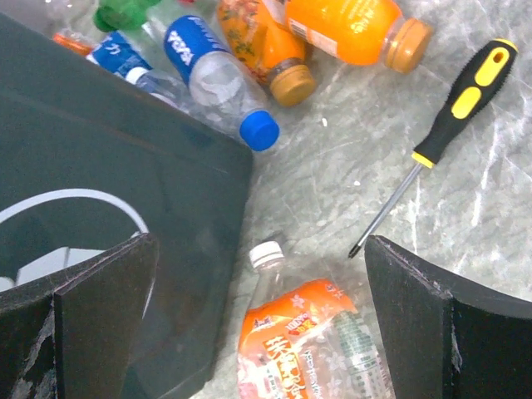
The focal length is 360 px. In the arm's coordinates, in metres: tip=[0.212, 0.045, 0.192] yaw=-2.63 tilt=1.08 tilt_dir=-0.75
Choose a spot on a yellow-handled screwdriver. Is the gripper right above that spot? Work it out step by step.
Yellow-handled screwdriver: pixel (480, 81)
Going straight down, the gripper lands at: (377, 243)
Gap right in the image ≈ 0.084 m
Gap up in the image ≈ 0.115 m
Image right, in the arm's axes = (cos(yaw), sin(yaw)) = (cos(-2.63), sin(-2.63)) = (-0.872, -0.490)
Image up, in the arm's axes = (-sin(yaw), cos(yaw)) = (0.490, -0.872)
Move = gap right × image right + gap up × image up = 0.084 × (-0.872, -0.490) + 0.115 × (0.490, -0.872) = (-0.017, -0.141) m
Goal = tip + move = (0.212, 0.045) + (-0.017, -0.141) = (0.195, -0.096) m
Distance to move = √((-0.017)² + (-0.141)²) = 0.142 m
Lined up (within 0.02 m)? 0.142 ≥ 0.02, so no
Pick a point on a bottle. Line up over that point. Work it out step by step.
Bottle: pixel (360, 29)
Going straight down, the gripper lands at: (377, 243)
Gap right in the image ≈ 0.007 m (measured parallel to the ground, though from here the point appears left of the landing spot)
Gap up in the image ≈ 0.165 m
Image right, in the arm's axes = (cos(yaw), sin(yaw)) = (cos(-2.63), sin(-2.63)) = (-0.872, -0.490)
Image up, in the arm's axes = (-sin(yaw), cos(yaw)) = (0.490, -0.872)
Move = gap right × image right + gap up × image up = 0.007 × (-0.872, -0.490) + 0.165 × (0.490, -0.872) = (0.075, -0.147) m
Goal = tip + move = (0.212, 0.045) + (0.075, -0.147) = (0.287, -0.102) m
Distance to move = √(0.075² + (-0.147)²) = 0.165 m
Lined up before the move (within 0.02 m)? 0.165 ≥ 0.02, so no
